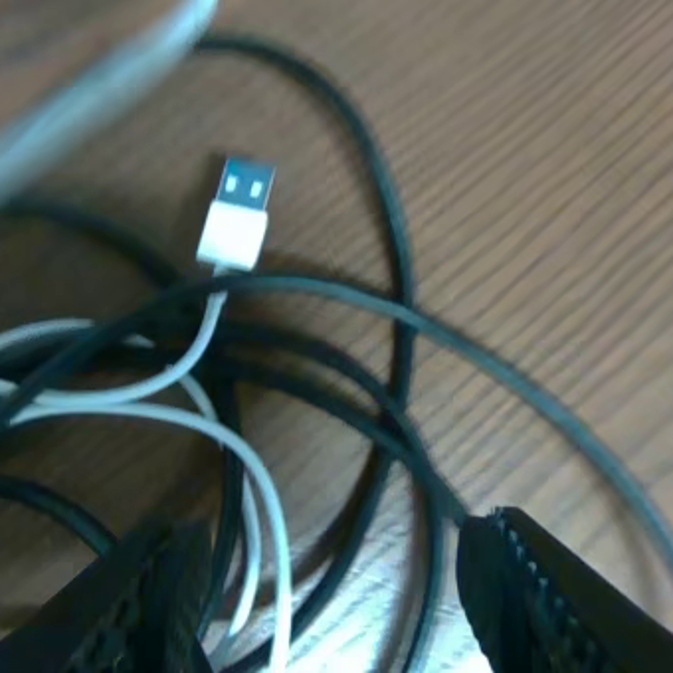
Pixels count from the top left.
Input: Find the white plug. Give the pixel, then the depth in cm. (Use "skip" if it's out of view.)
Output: (232,214), 14.9 cm
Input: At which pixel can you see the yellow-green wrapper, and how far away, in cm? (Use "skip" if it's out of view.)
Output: skip
